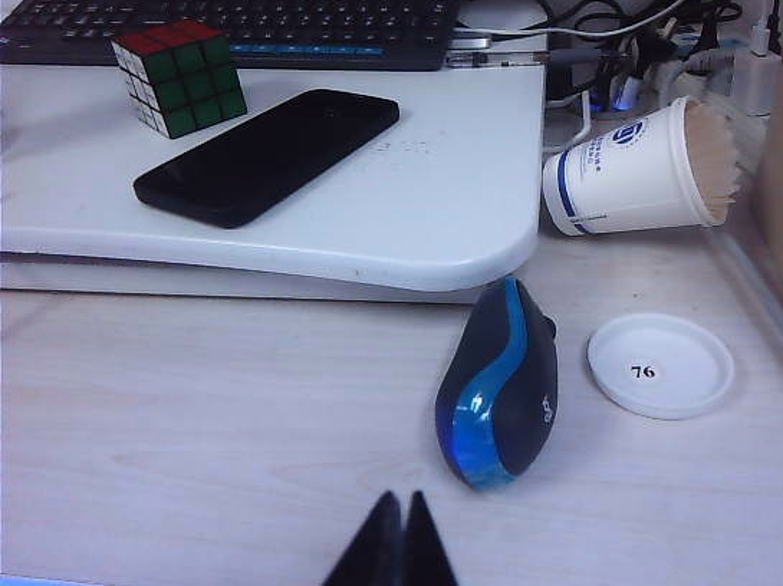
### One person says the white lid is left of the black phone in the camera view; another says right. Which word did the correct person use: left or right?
Right.

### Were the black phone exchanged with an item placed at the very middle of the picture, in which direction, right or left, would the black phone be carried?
Right.

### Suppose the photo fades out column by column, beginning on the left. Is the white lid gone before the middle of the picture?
No.

